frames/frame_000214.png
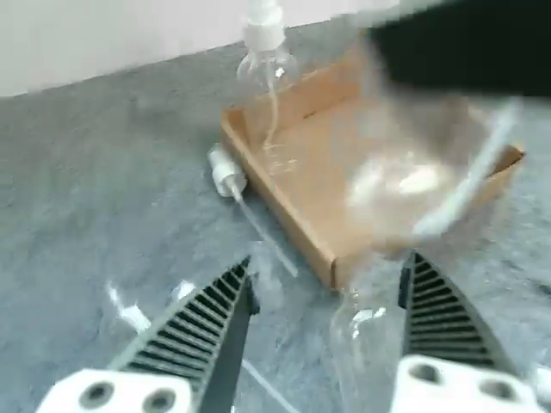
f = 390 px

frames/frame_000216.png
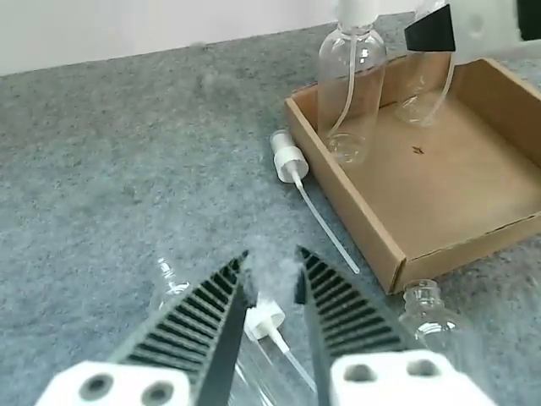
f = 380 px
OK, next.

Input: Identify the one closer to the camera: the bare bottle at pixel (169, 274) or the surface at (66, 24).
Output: The bare bottle at pixel (169, 274)
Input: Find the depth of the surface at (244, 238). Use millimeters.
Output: 261 mm
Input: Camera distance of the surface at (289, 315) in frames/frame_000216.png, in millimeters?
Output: 226 mm
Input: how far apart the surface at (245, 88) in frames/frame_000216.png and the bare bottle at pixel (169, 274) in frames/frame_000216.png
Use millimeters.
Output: 194 mm
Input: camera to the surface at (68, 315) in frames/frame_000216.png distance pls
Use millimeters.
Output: 240 mm
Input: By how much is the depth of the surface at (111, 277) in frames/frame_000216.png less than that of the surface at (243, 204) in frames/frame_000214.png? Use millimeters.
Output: 40 mm
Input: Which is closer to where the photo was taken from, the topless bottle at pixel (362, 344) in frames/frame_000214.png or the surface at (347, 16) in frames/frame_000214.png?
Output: The topless bottle at pixel (362, 344) in frames/frame_000214.png
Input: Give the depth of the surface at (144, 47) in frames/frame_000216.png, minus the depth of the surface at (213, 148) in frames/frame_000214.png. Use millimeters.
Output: 97 mm
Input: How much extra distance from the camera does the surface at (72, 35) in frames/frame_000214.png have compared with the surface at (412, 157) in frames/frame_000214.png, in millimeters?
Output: 79 mm
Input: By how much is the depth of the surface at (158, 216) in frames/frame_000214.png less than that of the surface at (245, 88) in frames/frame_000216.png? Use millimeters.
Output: 66 mm
